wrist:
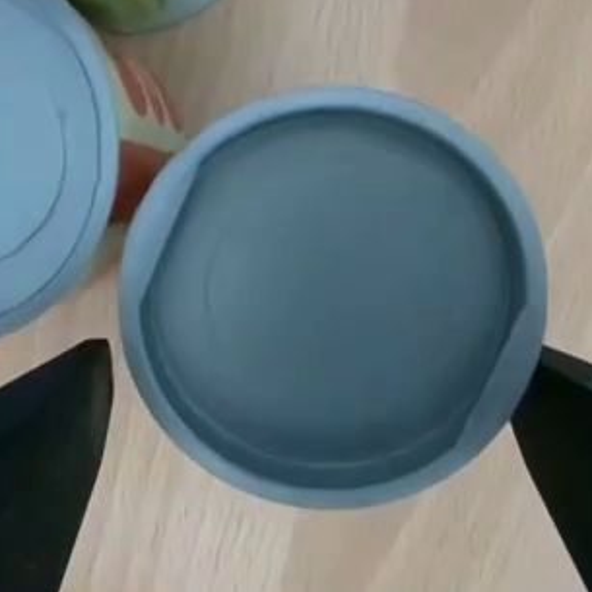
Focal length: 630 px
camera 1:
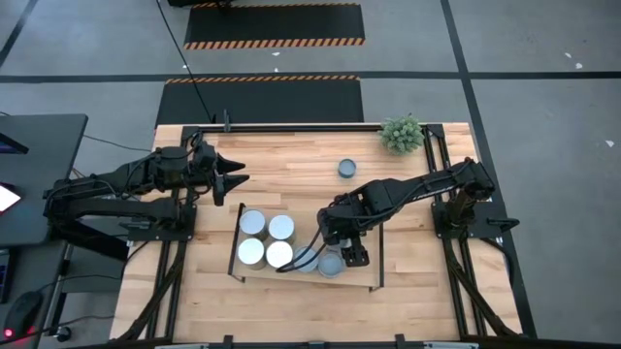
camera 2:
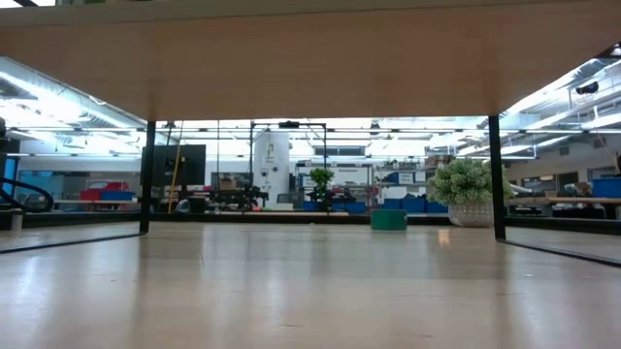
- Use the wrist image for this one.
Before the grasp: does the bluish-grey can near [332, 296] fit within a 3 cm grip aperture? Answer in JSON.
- {"estimate": false}
